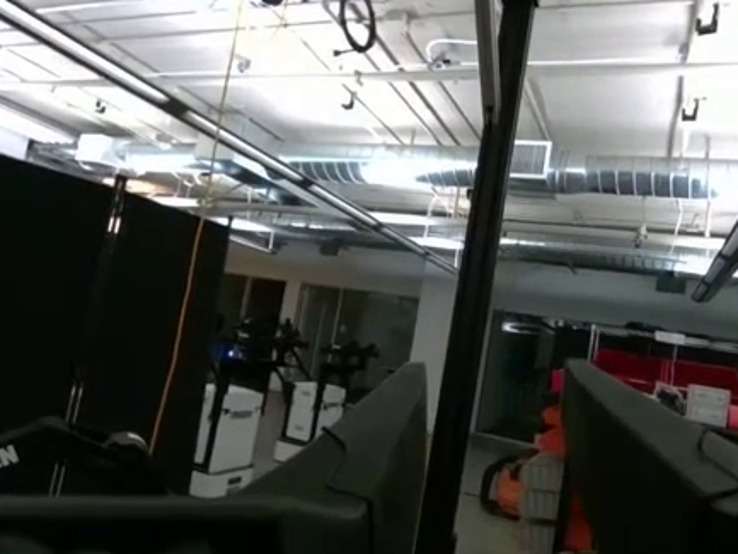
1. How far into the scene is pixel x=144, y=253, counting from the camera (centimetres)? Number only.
216.8
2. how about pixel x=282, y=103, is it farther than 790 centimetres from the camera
No.
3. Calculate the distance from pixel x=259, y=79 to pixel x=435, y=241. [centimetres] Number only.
231.1
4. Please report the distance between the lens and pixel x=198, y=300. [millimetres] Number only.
2328
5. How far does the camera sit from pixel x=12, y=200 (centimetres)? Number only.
188.4
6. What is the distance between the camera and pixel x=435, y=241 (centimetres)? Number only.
551.3
